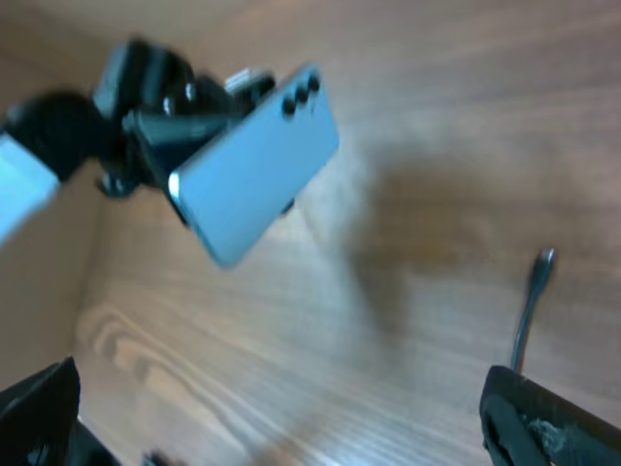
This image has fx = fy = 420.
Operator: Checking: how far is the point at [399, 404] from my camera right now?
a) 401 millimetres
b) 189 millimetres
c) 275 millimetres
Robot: a
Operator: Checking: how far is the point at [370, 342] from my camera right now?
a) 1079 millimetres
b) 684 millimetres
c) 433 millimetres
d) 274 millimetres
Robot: c
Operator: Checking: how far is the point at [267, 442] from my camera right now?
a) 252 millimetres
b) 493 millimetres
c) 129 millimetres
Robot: b
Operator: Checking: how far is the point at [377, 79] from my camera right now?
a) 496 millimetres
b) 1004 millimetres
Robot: a
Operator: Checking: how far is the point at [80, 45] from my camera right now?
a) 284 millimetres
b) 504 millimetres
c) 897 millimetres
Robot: c
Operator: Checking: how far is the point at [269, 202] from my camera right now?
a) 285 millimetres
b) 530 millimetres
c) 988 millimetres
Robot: a
